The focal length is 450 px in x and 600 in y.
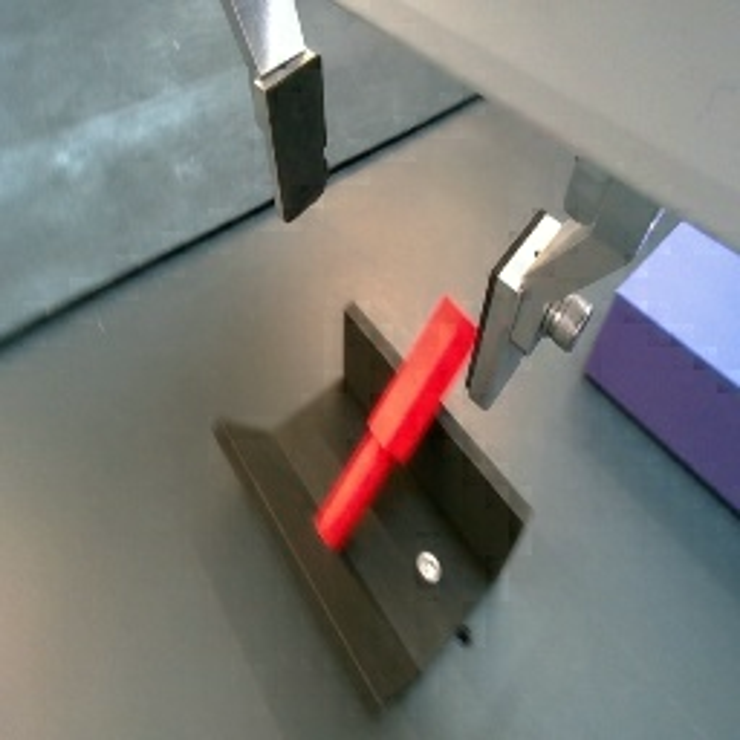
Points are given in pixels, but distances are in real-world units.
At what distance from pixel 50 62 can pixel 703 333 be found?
1.338 feet

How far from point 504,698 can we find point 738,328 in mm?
190

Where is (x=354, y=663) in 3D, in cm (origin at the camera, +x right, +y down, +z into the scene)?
(-0.3, 8.0, 16.3)

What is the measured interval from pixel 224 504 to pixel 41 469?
3.96 inches

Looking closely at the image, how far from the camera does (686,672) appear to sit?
0.20 m

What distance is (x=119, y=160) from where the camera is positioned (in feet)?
1.01

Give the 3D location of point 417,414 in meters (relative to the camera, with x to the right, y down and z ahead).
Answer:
(0.024, 0.015, 0.193)

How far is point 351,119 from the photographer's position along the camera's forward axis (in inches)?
15.62

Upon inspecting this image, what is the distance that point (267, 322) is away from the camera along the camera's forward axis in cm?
30.0

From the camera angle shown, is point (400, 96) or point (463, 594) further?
point (400, 96)

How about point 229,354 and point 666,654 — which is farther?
point 229,354

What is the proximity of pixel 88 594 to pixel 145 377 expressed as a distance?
0.10 m

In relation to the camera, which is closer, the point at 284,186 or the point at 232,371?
the point at 284,186

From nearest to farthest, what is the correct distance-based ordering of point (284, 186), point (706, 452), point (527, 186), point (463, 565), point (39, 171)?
point (284, 186), point (463, 565), point (706, 452), point (39, 171), point (527, 186)

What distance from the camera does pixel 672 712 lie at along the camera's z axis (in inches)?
7.59

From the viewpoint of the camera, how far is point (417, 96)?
43.2 cm

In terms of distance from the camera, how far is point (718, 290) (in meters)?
0.25

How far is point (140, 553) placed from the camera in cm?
21.8

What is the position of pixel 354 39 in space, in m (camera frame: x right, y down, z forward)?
(-0.007, -0.222, 0.402)

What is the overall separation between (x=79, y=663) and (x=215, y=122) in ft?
0.91

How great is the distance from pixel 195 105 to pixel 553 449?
30.6 cm

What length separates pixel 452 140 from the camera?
16.95 inches

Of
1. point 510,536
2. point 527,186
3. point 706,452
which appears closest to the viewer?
point 510,536
